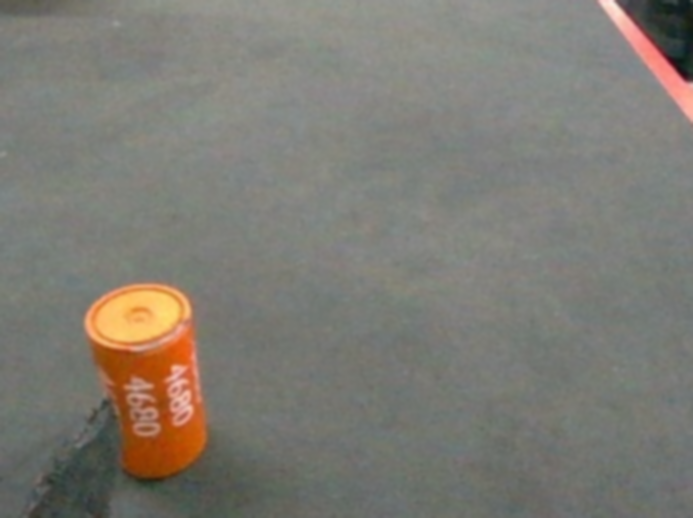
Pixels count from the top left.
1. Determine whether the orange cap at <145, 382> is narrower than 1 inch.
no
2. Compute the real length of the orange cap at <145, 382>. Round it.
roughly 4 inches
